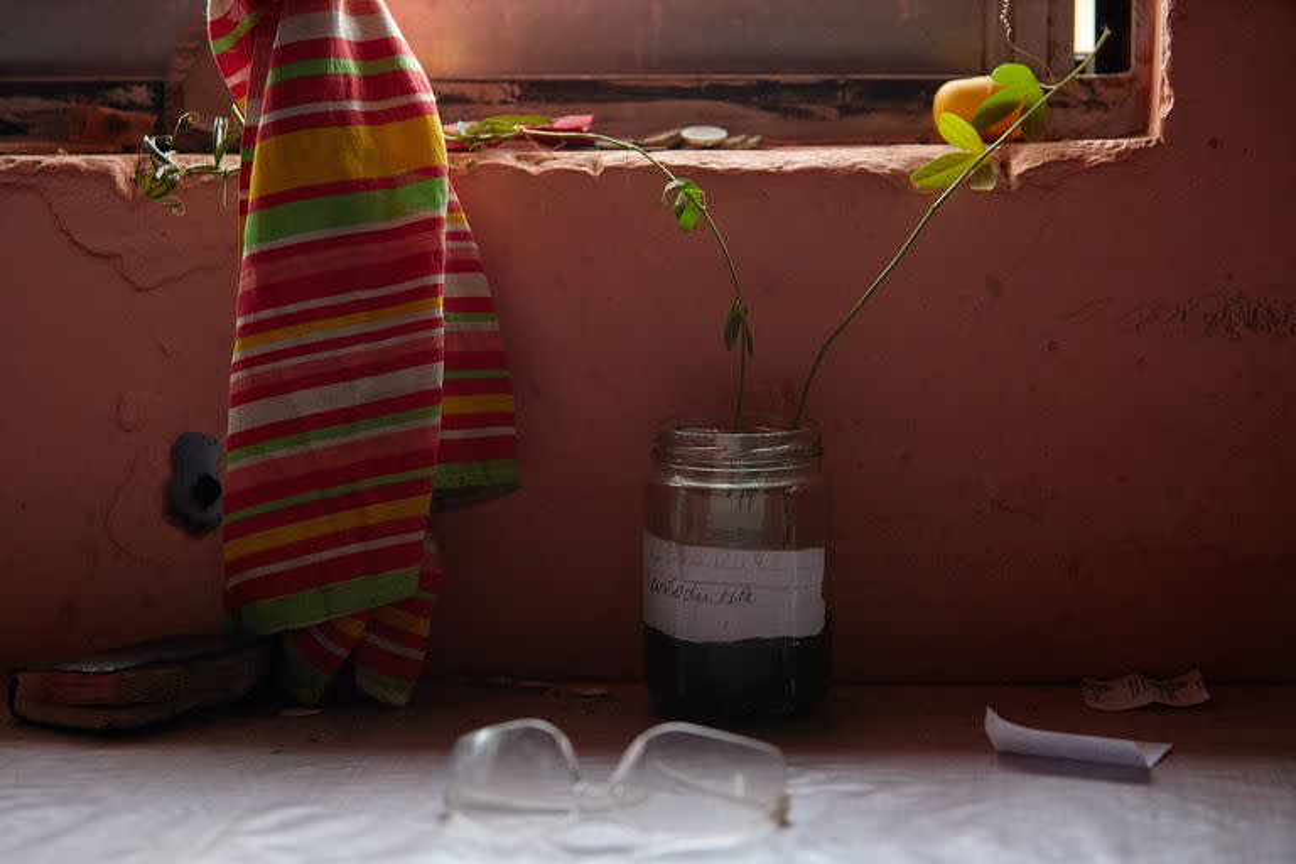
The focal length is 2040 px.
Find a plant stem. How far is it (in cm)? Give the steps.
Pixel: (923, 225)
Endpoints: (792, 427), (1106, 29)
Apparent span = √((1106 - 792)² + (427 - 29)²) = 507 px
Real span ≈ 24.4 cm
Distance from the camera = focal length · real span / apparent span = 2040 · 24.4 / 507 = 98.2 cm
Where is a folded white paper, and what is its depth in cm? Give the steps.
Pixel: (1070, 745)
Endpoints: (986, 733), (1161, 756)
Apparent span = √((1161 - 986)² + (756 - 733)²) = 177 px
Real span ≈ 7.8 cm
Distance from the camera = focal length · real span / apparent span = 2040 · 7.8 / 177 = 89.9 cm
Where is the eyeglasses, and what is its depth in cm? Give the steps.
Pixel: (631, 800)
Endpoints: (446, 787), (783, 793)
Apparent span = √((783 - 446)² + (793 - 787)²) = 337 px
Real span ≈ 13.9 cm
Distance from the camera = focal length · real span / apparent span = 2040 · 13.9 / 337 = 84.1 cm
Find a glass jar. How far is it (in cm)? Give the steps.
Pixel: (734, 572)
Endpoints: (731, 431), (734, 714)
Apparent span = √((734 - 731)² + (714 - 431)²) = 283 px
Real span ≈ 13.0 cm
Distance from the camera = focal length · real span / apparent span = 2040 · 13.0 / 283 = 93.7 cm
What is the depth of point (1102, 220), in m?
1.00
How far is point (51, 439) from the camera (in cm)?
102.0
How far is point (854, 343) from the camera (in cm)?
100.7
